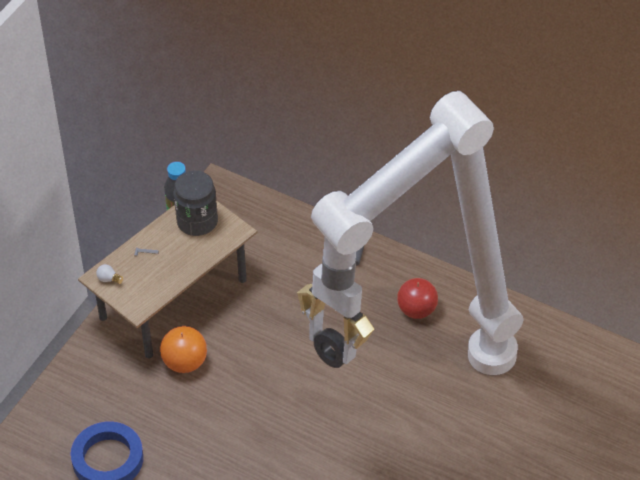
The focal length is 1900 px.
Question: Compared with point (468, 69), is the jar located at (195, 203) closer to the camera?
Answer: Yes.

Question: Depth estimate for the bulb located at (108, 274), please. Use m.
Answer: Close to 3.12 meters.

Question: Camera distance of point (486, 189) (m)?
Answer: Roughly 2.78 meters from the viewpoint.

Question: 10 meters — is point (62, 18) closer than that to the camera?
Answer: Yes.

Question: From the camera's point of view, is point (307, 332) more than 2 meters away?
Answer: Yes.

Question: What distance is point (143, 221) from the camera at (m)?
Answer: I'd estimate 4.20 meters.

